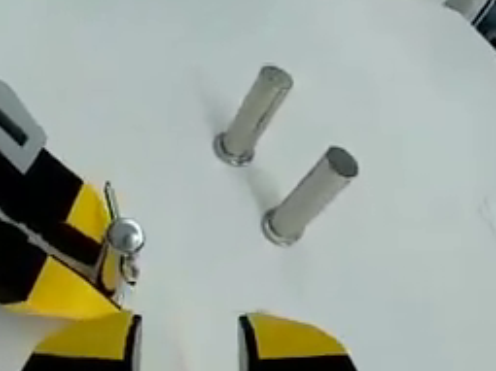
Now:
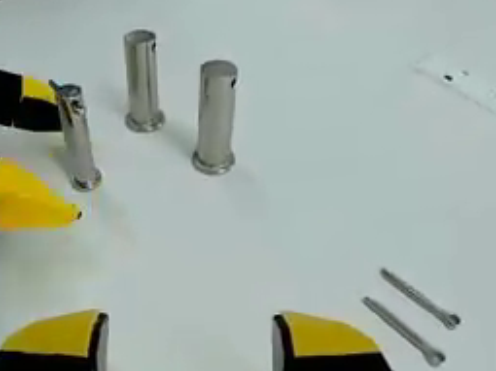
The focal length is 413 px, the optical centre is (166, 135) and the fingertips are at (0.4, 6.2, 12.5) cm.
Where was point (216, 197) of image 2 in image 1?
[270, 268]
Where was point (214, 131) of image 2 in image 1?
[303, 207]
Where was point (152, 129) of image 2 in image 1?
[237, 164]
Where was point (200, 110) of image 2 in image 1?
[301, 182]
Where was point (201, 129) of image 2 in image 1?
[290, 197]
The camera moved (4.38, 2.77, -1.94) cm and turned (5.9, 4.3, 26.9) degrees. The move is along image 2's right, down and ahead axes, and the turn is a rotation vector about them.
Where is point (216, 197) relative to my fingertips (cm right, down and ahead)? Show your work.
Match in image 1: (270, 268)
Lens distortion: too large to triangulate
Depth ≈ 22.8 cm
Right of the camera = (x − centre x) × depth / focal length = (216 − 166) × 22.8 / 413 = 2.8 cm
Down from the camera = (y − centre y) × depth / focal length = (197 − 135) × 22.8 / 413 = 3.4 cm
Offset = (right, down, depth) − fingertips = (2.8, 3.4, 22.8) − (0.4, 6.2, 12.5) = (2.4, -2.8, 10.3) cm
Between the fingers? no
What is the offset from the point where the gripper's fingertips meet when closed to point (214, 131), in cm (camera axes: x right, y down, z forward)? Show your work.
Match in image 1: (303, 207)
Lens distortion: too large to triangulate
Depth ≈ 22.6 cm
Right of the camera = (x − centre x) × depth / focal length = (214 − 166) × 22.6 / 413 = 2.6 cm
Down from the camera = (y − centre y) × depth / focal length = (131 − 135) × 22.6 / 413 = -0.2 cm
Offset = (right, down, depth) − fingertips = (2.6, -0.2, 22.6) − (0.4, 6.2, 12.5) = (2.2, -6.4, 10.1) cm
Between the fingers? no
